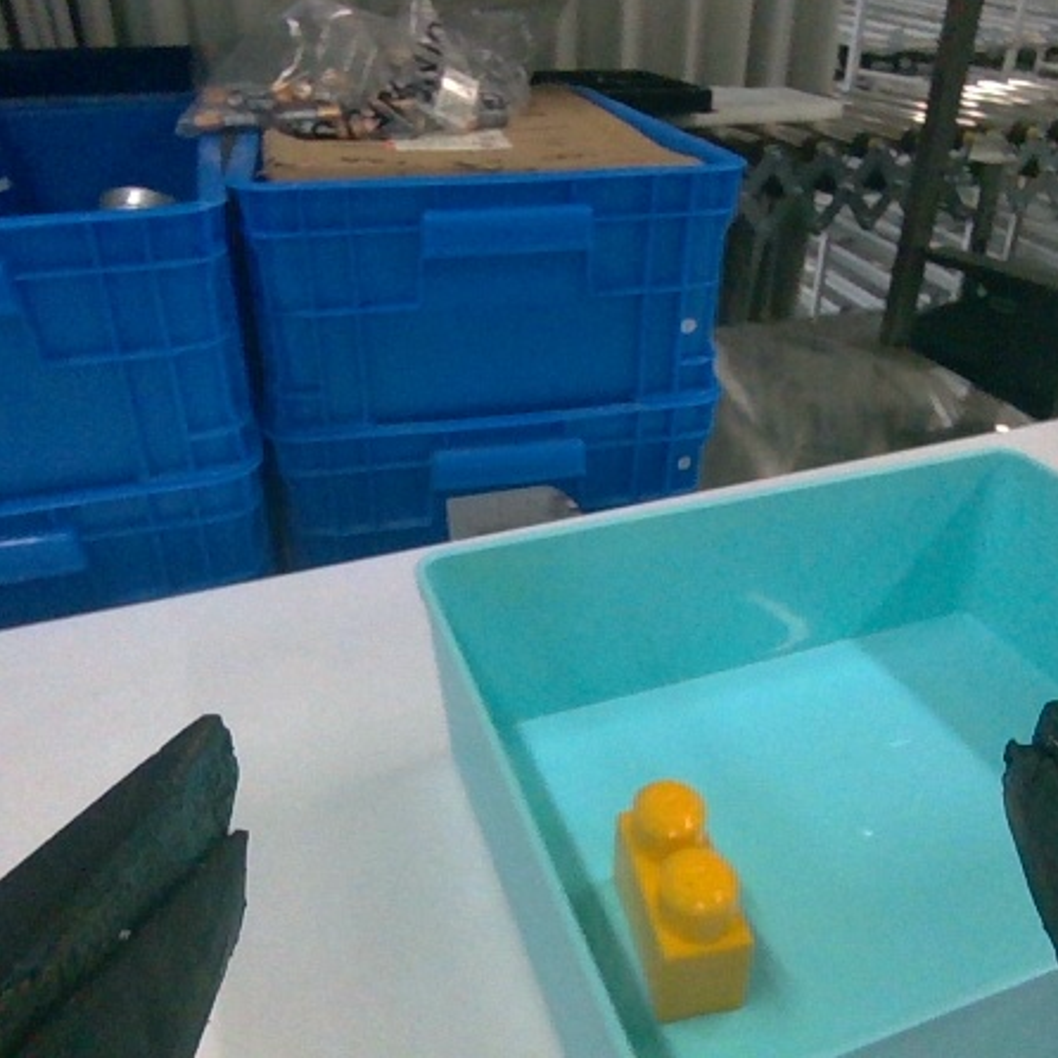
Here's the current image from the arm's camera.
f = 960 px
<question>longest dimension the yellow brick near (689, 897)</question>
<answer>About 76 mm.</answer>
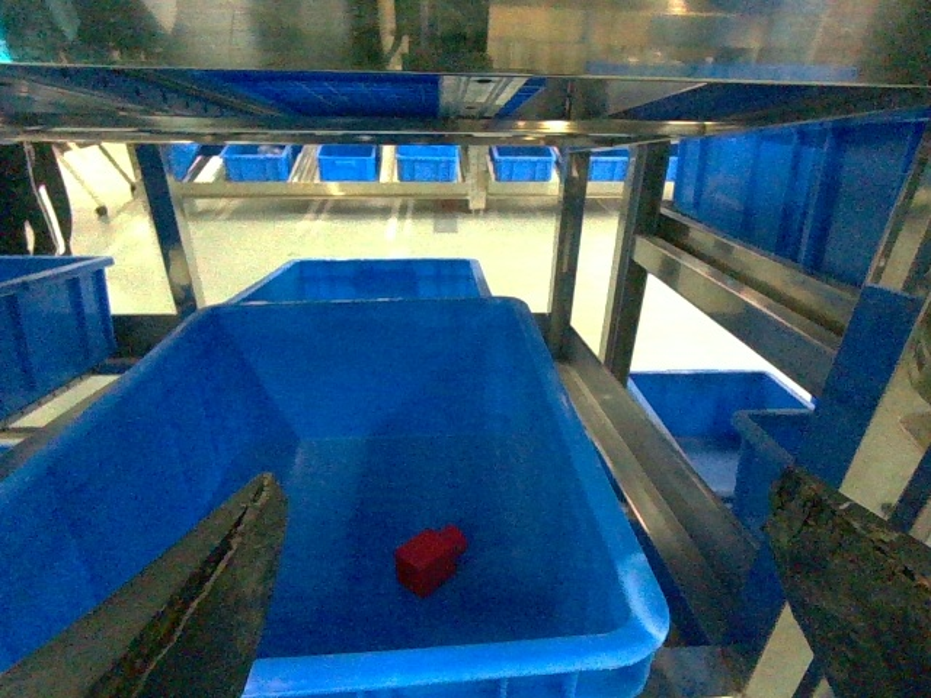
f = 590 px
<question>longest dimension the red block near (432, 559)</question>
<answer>About 62 mm.</answer>
